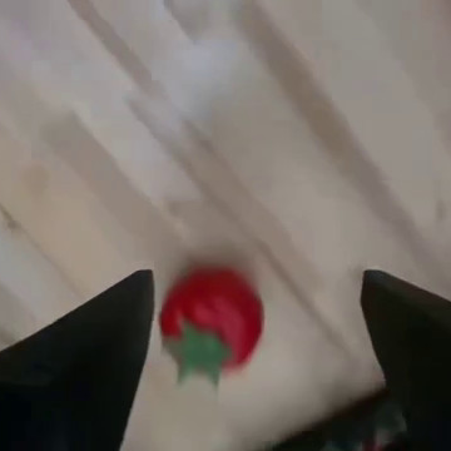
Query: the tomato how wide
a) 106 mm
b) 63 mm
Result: b) 63 mm
